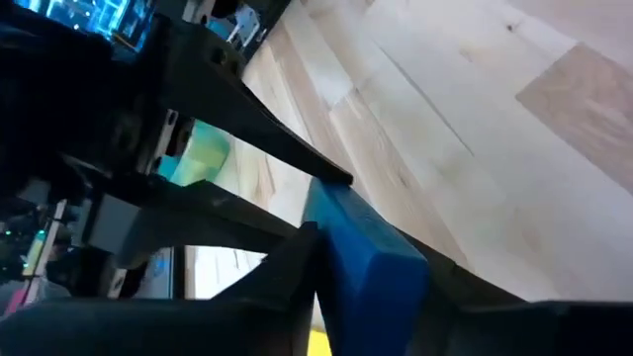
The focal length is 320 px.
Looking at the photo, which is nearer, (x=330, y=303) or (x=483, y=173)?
(x=330, y=303)

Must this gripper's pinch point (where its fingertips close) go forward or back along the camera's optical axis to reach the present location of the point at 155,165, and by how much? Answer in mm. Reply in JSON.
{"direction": "forward", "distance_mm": 34}

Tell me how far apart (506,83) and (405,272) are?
0.212m

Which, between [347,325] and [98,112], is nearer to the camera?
[347,325]

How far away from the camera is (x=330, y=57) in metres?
0.399

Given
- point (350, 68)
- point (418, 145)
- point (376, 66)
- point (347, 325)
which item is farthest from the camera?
point (350, 68)

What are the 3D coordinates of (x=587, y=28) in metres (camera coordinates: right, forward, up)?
(0.165, 0.195, 0.094)

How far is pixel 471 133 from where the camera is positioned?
0.757 feet

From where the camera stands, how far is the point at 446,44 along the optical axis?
0.271 metres

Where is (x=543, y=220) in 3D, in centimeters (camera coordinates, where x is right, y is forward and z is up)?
(12.8, 18.2, -2.2)

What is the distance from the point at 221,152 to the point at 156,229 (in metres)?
0.424

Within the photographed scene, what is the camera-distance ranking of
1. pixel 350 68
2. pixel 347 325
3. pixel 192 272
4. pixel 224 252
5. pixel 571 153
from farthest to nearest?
1. pixel 192 272
2. pixel 224 252
3. pixel 350 68
4. pixel 571 153
5. pixel 347 325

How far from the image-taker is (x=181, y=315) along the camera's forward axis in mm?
36

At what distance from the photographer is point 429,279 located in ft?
0.221

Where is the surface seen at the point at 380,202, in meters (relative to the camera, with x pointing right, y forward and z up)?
(0.052, 0.274, -0.018)

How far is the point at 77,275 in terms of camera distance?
5.12 inches

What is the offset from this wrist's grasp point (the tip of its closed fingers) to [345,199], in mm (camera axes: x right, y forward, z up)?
(-2, -5, 13)

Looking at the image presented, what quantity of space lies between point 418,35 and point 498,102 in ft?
0.384

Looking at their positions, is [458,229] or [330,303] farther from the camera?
[458,229]

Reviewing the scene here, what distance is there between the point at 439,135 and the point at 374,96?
3.67 inches

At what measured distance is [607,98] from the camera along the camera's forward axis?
0.579 feet

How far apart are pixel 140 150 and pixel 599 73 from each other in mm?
247

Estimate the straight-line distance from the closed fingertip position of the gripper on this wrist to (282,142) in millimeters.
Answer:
45

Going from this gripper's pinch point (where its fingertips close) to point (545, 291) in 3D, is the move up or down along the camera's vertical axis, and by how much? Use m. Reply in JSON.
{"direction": "down", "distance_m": 0.041}

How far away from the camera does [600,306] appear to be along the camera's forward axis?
1.40 inches

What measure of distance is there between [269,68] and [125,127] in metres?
0.434

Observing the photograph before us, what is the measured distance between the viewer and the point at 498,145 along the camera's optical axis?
0.699 feet
